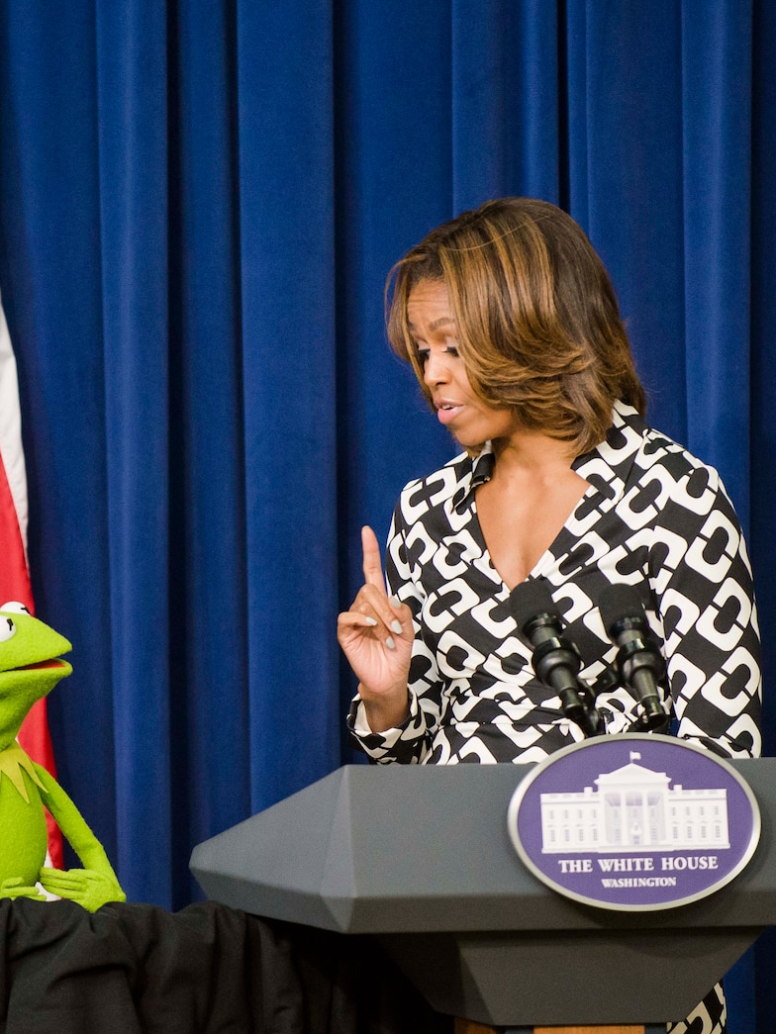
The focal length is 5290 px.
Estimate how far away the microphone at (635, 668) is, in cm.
543.1
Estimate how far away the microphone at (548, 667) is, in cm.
537.6
